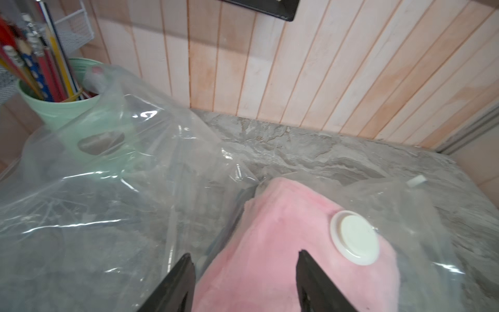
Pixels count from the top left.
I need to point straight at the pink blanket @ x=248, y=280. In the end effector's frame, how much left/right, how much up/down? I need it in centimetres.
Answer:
0.3 cm right / 8.0 cm down
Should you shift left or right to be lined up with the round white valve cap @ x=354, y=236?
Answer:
right
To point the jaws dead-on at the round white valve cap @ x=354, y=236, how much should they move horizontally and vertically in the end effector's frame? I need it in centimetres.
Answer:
12.0 cm right / 7.0 cm down
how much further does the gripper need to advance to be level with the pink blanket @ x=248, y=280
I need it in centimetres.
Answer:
approximately 3.6 cm
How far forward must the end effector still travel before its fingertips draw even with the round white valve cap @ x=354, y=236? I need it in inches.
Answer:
approximately 2.9 in
